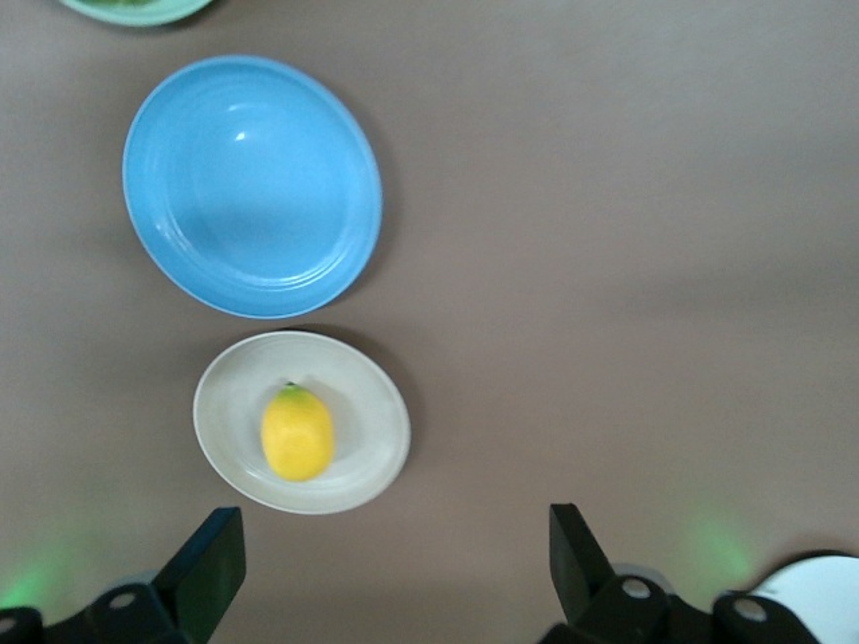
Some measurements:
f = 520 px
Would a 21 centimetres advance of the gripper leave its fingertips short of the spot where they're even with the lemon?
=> Yes.
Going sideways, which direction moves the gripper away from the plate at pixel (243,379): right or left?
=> Right.
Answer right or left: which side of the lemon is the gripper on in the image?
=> Right.
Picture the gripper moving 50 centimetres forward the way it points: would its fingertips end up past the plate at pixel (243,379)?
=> Yes.
